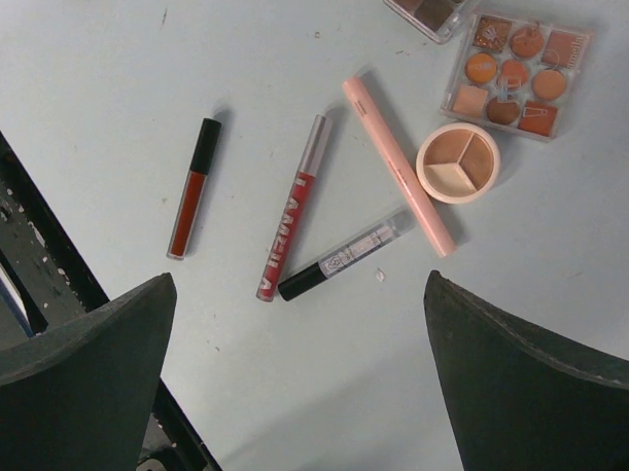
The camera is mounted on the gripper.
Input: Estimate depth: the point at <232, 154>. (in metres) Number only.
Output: 0.317
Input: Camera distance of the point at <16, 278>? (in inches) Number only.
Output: 14.3
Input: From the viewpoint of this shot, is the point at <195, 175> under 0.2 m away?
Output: Nope
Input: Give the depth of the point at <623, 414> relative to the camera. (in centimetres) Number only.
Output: 5.9
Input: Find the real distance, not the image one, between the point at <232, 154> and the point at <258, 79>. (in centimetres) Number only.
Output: 5.6
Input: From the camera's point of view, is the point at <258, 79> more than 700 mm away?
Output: Nope
